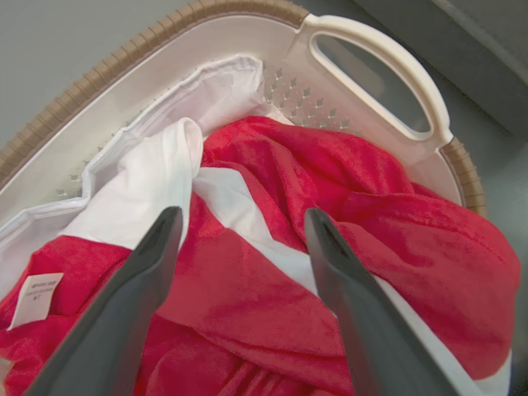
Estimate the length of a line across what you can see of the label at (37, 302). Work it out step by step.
Physical size: about 2.0 cm
Edges: (19, 295), (49, 307)
Apparent size = sqrt((49 - 19)^2 + (307 - 295)^2) = 32 px
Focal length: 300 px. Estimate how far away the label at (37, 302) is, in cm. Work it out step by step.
Depth = focal length * physical size / apparent size = 300 * 2.0 / 32 = 18.8 cm
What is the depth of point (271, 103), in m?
0.254
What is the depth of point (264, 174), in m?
0.195
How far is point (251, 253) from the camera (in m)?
0.150
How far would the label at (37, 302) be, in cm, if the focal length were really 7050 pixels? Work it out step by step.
Depth = focal length * physical size / apparent size = 7050 * 2.0 / 32 = 440.6 cm
